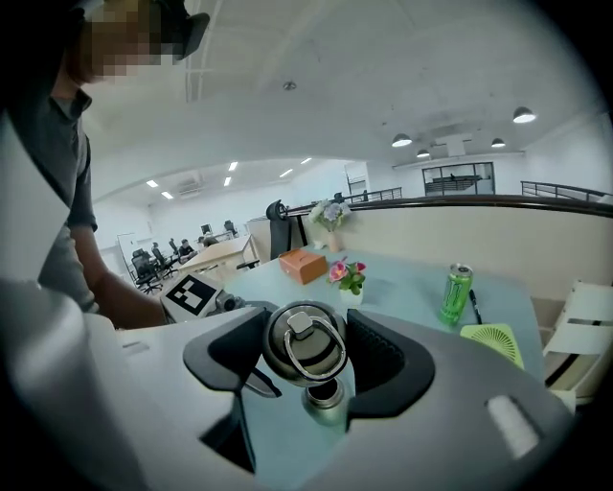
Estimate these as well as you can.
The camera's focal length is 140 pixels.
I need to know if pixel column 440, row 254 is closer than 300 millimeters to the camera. no
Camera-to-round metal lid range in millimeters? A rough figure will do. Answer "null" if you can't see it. 81
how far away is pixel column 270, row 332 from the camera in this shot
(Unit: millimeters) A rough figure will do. 89
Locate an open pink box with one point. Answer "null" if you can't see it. null
